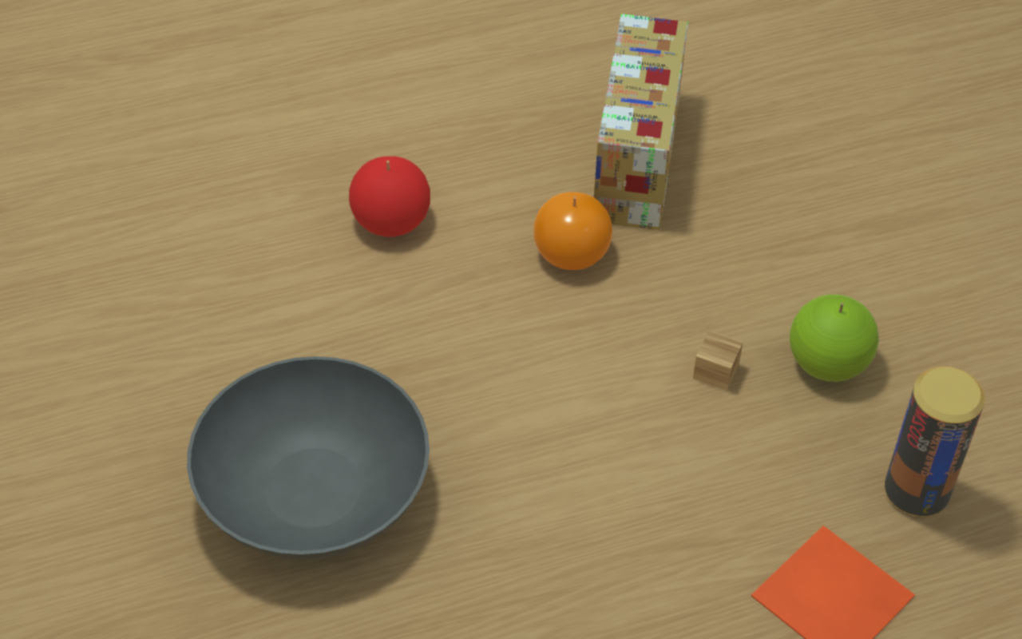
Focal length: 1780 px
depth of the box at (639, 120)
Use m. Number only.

1.56

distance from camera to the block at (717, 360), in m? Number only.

1.48

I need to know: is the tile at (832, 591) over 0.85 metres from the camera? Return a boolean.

true

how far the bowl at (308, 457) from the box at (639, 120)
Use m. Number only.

0.41

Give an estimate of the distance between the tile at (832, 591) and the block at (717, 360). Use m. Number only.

0.22

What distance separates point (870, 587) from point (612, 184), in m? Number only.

0.43

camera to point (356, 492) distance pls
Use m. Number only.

1.43

